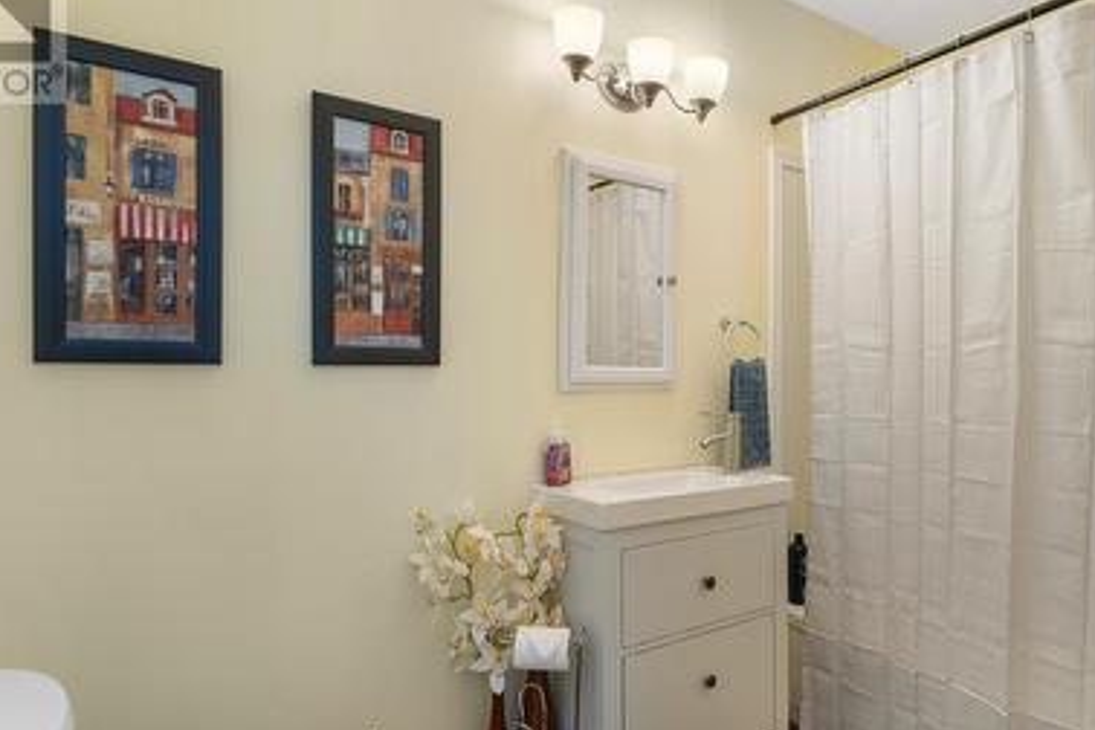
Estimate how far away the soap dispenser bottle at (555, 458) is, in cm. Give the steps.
Edges: (557, 429), (557, 486)
True size ≈ 15.0 cm
Apparent size = 486 - 429 = 57 px
Focal length ≈ 690 px
Distance = focal length · true size / apparent size = 690 · 15.0 / 57 = 181.6 cm
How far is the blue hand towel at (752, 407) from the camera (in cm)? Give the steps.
Edges: (746, 358), (751, 468)
True size ≈ 34.2 cm
Apparent size = √((751 - 746)² + (468 - 358)²) = 110 px
Distance = focal length · true size / apparent size = 690 · 34.2 / 110 = 214.5 cm
